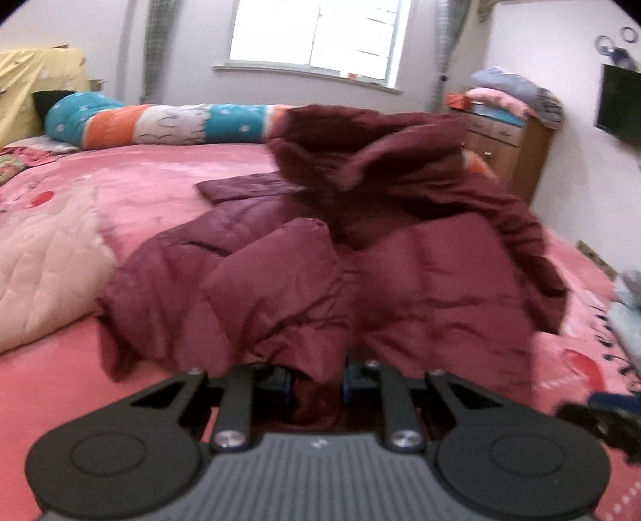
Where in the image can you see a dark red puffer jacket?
(361, 261)

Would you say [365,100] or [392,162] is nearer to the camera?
[392,162]

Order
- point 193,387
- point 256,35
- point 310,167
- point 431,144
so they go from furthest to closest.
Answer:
point 256,35 > point 310,167 > point 431,144 > point 193,387

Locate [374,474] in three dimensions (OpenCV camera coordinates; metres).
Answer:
(0.011, 0.038, 0.051)

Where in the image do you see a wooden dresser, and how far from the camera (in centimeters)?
(509,136), 133.0 centimeters

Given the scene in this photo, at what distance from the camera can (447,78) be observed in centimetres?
181.0

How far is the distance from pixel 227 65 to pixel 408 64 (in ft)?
4.508

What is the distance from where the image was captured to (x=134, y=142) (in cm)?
80.9

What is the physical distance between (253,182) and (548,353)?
0.487 metres

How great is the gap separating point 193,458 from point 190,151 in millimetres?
848

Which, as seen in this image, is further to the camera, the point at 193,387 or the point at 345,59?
the point at 345,59

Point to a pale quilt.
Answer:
[44, 261]

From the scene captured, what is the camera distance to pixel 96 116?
73.8 cm

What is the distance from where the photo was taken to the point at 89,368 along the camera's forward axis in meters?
0.189

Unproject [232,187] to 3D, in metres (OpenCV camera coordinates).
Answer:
(-0.136, -0.153, 0.448)

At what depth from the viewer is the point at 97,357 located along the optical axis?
7.88 inches

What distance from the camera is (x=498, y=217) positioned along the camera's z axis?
0.697 feet

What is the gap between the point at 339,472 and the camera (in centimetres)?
5.2

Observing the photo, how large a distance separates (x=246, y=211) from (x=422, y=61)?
243.7 centimetres

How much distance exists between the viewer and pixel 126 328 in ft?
0.536
